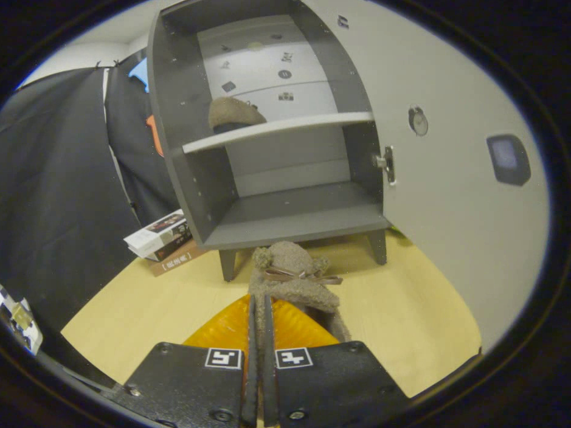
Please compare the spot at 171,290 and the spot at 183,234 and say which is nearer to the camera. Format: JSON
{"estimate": "spot at 171,290"}
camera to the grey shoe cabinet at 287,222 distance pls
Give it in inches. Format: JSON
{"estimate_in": 13.4}
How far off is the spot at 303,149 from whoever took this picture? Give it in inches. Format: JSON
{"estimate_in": 19.7}
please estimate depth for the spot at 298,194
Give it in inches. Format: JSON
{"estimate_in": 19.2}
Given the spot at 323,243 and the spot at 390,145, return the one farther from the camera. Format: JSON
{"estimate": "spot at 323,243"}
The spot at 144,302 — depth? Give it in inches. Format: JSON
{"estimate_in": 11.6}
